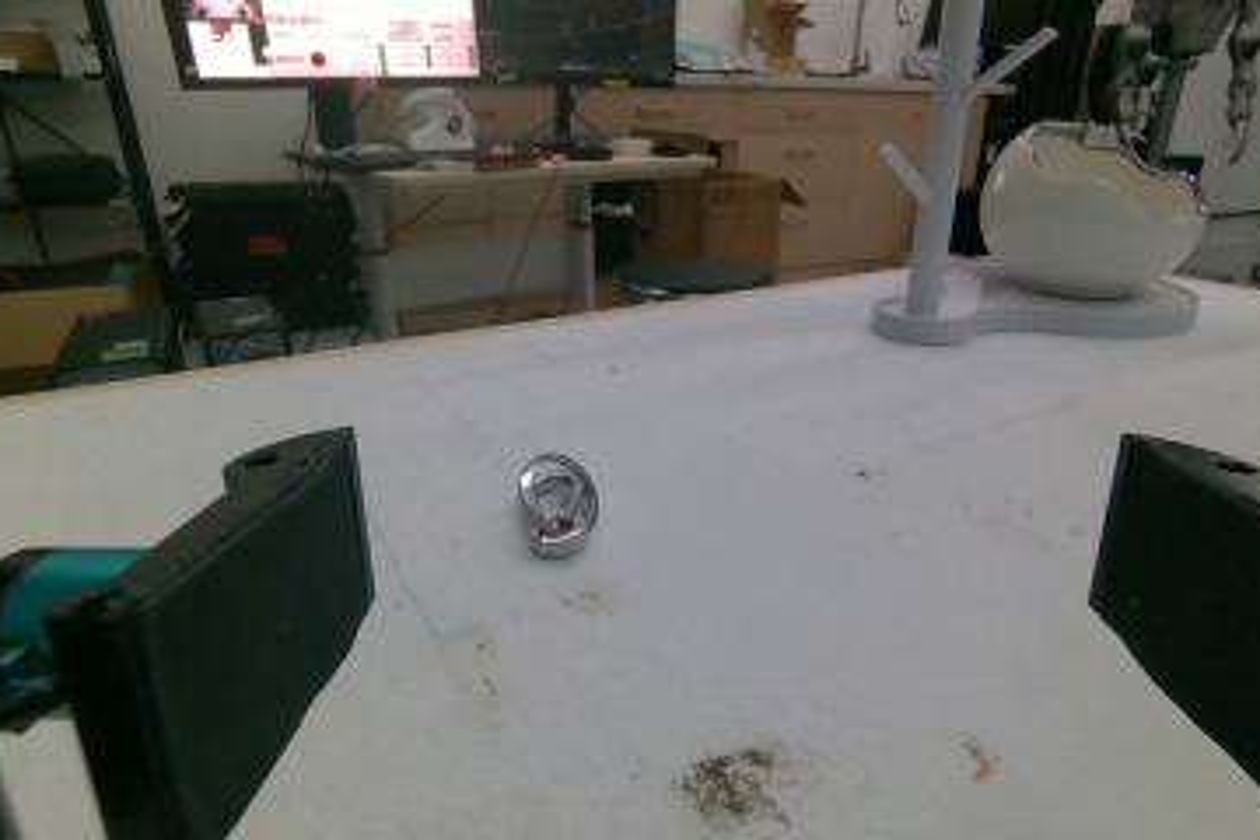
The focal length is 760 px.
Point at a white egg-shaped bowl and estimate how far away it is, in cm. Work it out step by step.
Position in the image: (1090, 218)
Endpoints: (987, 175), (1177, 264)
Size in the image = √((1177 - 987)² + (264 - 175)²) = 210 px
Physical size ≈ 13.0 cm
Distance from the camera = focal length × physical size / size in the image = 760 × 13.0 / 210 = 47.0 cm
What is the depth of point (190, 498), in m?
0.270
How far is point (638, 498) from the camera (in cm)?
27.6
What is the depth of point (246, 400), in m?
0.355
